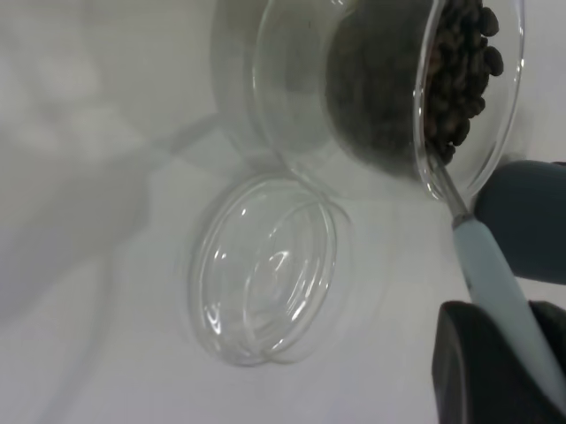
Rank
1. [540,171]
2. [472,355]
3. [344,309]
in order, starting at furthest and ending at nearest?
[540,171], [344,309], [472,355]

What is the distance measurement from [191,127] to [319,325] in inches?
5.71

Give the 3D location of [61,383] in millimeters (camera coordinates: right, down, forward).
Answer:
(-77, 56, 184)

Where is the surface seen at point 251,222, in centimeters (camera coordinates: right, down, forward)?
(-1.6, 0.2, 23.7)

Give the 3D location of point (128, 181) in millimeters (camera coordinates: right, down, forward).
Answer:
(-55, -13, 187)

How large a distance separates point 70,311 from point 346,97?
0.390 ft

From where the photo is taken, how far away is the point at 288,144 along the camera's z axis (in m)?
0.244

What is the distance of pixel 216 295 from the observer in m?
0.231

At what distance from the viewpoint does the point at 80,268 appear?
0.589 feet

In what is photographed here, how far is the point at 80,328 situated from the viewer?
7.28 inches

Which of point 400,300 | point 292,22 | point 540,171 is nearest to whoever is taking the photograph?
point 292,22

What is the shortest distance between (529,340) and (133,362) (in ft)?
0.503

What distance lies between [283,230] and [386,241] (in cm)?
10.3

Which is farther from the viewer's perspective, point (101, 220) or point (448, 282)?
point (448, 282)

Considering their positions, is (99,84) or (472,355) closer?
(472,355)

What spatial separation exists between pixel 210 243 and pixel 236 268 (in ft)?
0.069

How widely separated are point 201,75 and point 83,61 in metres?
0.046

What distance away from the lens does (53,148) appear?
0.165 meters

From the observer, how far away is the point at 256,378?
0.266 meters

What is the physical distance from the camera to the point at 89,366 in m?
0.191

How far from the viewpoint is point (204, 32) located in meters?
0.198

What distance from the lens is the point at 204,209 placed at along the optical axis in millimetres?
216

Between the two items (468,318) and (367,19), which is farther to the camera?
(367,19)
